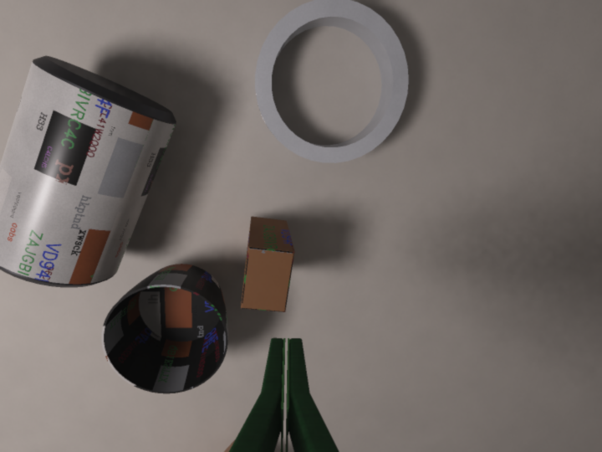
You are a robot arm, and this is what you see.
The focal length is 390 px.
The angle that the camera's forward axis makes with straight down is 16 deg.
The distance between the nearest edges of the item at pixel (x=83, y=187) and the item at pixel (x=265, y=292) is 0.06 meters.
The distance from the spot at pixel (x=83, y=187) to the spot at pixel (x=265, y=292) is 0.11 meters.
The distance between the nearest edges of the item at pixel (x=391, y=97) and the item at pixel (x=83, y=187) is 0.05 meters.
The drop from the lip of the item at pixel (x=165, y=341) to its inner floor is 0.05 meters.
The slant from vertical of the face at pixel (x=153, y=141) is 26 deg.
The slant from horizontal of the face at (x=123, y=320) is 82 deg.
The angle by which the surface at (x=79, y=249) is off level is 36 deg.
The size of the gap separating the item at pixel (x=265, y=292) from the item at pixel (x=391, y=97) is 0.05 meters.
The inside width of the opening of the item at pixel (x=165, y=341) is 0.07 meters.
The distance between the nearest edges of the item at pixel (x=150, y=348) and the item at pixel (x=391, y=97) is 0.10 meters.
